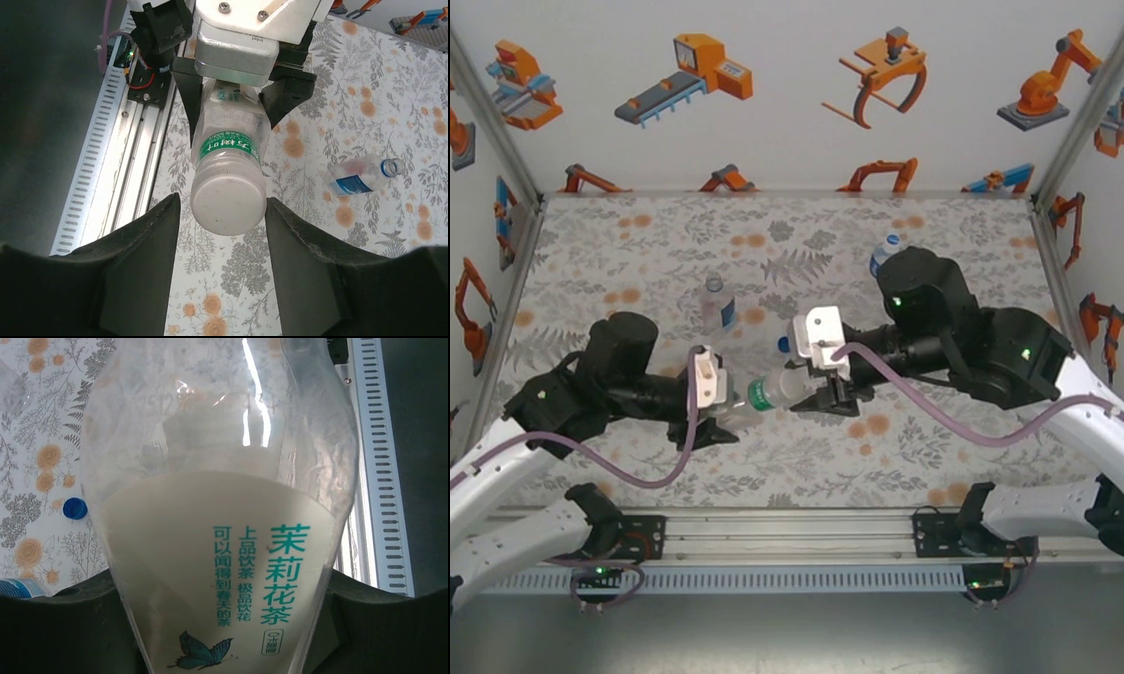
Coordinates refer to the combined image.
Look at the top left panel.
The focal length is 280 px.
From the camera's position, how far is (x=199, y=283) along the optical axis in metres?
0.465

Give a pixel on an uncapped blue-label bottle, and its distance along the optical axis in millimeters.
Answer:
(361,178), 453 millimeters

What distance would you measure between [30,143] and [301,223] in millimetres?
508

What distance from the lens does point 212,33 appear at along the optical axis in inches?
5.25

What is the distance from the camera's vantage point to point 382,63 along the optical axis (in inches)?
26.61

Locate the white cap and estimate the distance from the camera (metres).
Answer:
(228,204), 0.138 metres

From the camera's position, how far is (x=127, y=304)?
0.070 m

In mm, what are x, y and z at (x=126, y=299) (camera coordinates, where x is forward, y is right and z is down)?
(69, -25, 33)

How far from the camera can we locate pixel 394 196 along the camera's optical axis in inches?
23.29

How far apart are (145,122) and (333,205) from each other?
1.325 ft

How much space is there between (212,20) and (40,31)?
537 millimetres

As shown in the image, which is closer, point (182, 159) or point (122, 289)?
point (122, 289)

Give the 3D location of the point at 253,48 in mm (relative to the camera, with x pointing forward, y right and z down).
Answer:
(133, 13, -58)

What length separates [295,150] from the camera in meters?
0.565

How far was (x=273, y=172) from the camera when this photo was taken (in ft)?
1.782

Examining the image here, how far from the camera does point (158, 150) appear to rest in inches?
19.85

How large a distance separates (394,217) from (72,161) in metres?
0.641

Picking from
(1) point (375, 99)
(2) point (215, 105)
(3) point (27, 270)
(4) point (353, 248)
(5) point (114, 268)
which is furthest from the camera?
(1) point (375, 99)

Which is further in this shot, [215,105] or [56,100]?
[56,100]
